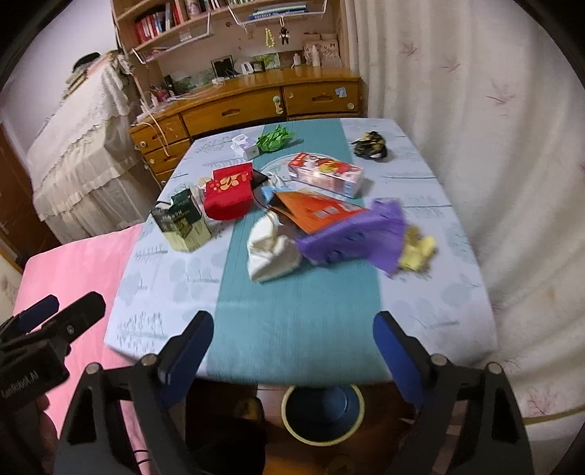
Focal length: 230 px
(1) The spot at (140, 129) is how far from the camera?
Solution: 81.6 centimeters
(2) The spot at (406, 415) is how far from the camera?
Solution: 59.5 centimeters
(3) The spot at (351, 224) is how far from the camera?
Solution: 23.8 centimeters
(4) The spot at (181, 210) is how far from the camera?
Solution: 30.9 centimeters
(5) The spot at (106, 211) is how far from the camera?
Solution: 114.0 centimeters
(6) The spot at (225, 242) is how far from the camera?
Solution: 36.0 centimeters
